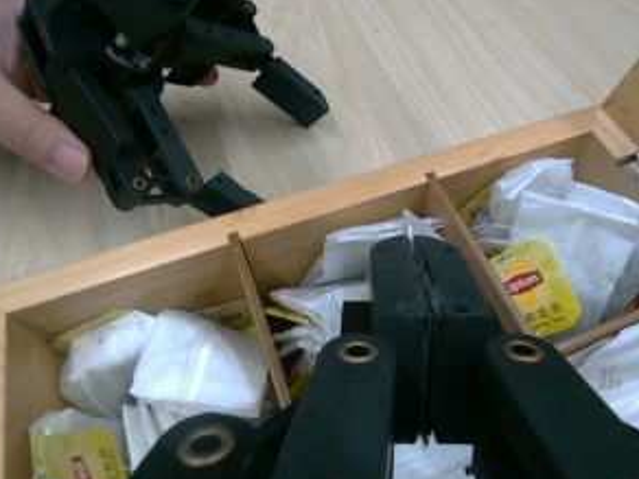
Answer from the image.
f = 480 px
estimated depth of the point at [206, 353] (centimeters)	15
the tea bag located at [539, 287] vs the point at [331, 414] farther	tea bag located at [539, 287]
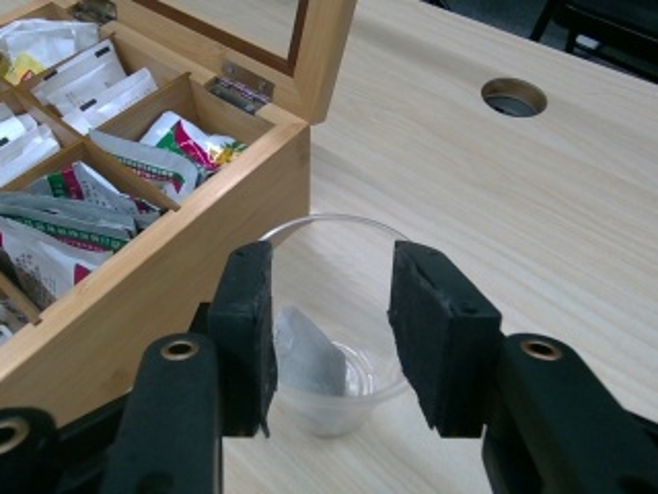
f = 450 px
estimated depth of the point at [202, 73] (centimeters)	25
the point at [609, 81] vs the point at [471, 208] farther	point at [609, 81]
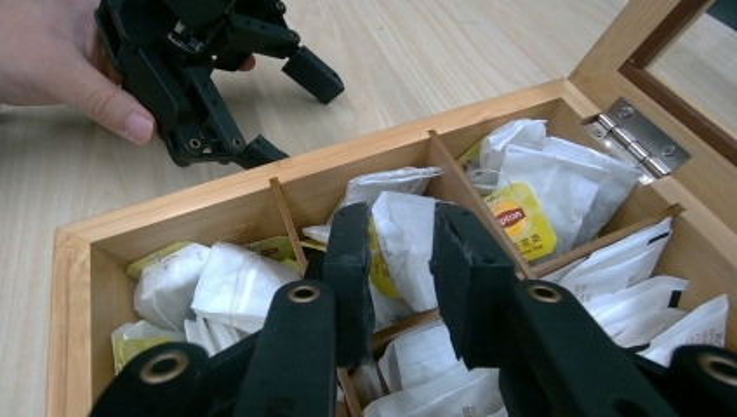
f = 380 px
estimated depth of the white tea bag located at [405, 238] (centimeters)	10
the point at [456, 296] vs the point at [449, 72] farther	point at [449, 72]
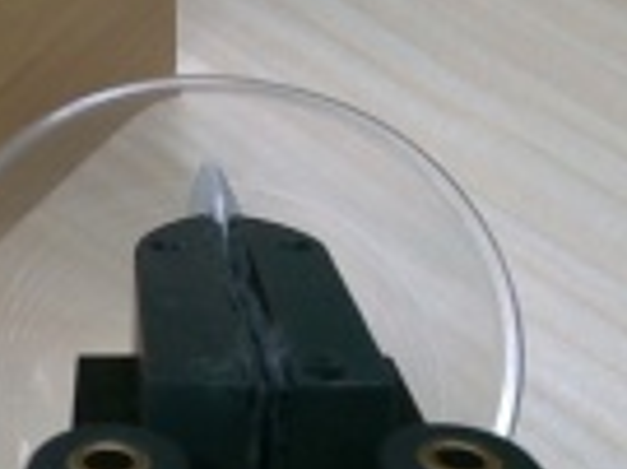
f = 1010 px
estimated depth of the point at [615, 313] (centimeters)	23
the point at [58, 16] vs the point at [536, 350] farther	point at [536, 350]
